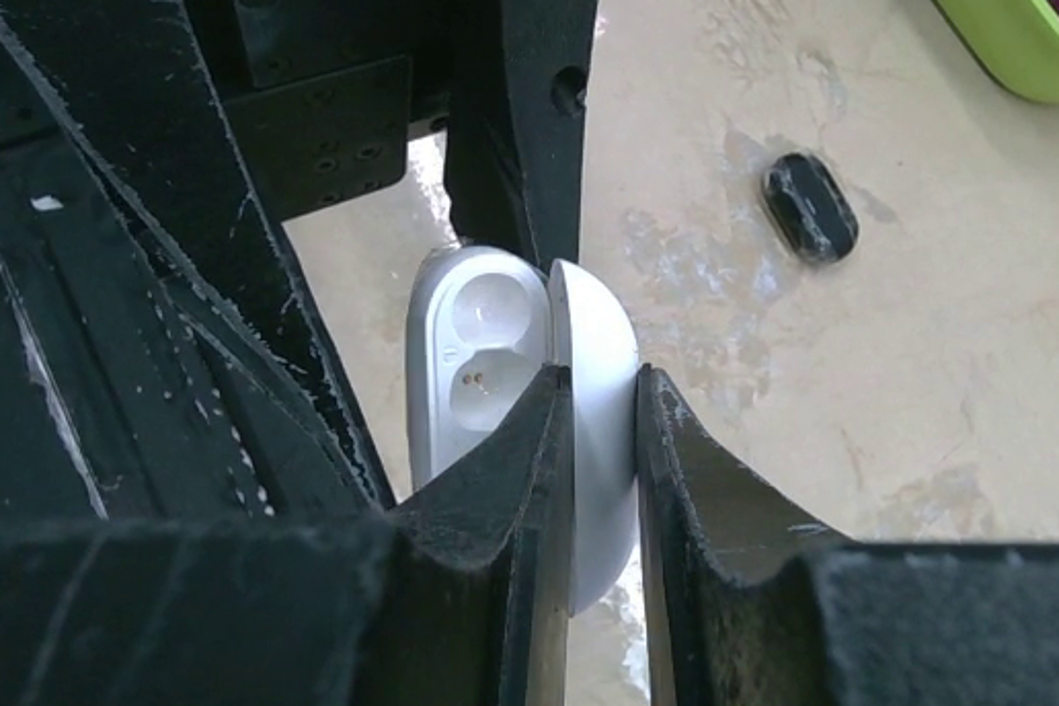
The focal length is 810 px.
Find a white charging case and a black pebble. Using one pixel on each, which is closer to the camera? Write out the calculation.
White charging case: pixel (485, 325), depth: about 14.8 cm
Black pebble: pixel (809, 206), depth: about 44.8 cm
Comparison: 14.8 < 44.8
Answer: white charging case
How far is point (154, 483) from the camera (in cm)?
35.8
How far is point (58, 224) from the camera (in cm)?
37.4
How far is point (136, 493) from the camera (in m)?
0.354
